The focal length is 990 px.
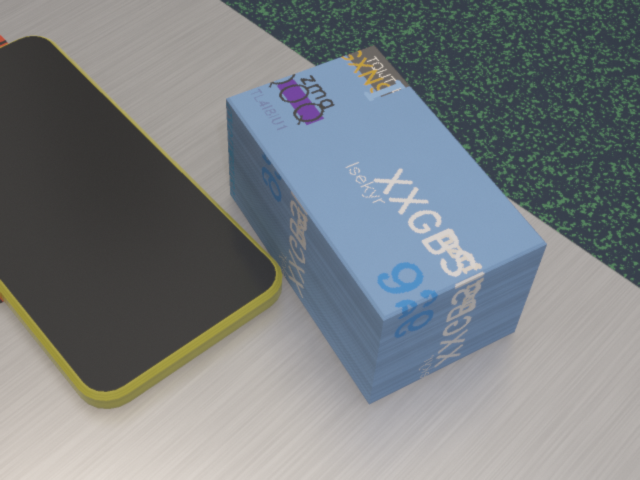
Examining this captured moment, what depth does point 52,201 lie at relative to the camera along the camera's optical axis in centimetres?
32.2

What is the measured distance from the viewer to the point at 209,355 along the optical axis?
0.299 metres

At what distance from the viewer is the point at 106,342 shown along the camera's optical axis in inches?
11.43

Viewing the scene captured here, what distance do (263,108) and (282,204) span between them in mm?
31

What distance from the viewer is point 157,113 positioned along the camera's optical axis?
360mm

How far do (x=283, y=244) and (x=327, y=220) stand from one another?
0.036 meters

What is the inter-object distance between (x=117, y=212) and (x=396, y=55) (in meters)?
1.109

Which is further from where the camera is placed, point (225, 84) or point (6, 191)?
point (225, 84)

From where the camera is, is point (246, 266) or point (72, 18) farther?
point (72, 18)

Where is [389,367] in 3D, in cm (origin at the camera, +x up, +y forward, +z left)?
(-3.6, 27.9, -2.0)

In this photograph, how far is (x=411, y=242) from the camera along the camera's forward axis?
0.270 metres

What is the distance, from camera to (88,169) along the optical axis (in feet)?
1.085

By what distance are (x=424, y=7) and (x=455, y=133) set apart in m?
0.254

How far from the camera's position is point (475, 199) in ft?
0.919

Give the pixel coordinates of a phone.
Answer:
[111, 236]

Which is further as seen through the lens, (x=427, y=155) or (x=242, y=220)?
(x=242, y=220)

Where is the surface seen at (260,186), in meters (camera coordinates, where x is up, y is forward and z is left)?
(0.016, 0.304, 0.018)

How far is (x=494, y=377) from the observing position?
29.9 centimetres
